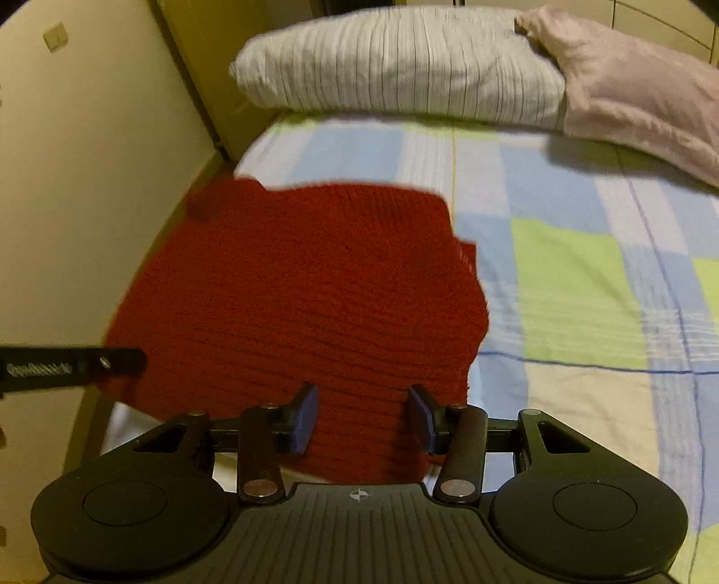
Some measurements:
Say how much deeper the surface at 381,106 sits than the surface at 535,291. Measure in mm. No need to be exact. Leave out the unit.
168
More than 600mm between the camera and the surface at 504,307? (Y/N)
N
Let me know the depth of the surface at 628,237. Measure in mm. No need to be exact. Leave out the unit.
300
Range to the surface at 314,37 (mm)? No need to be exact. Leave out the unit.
397
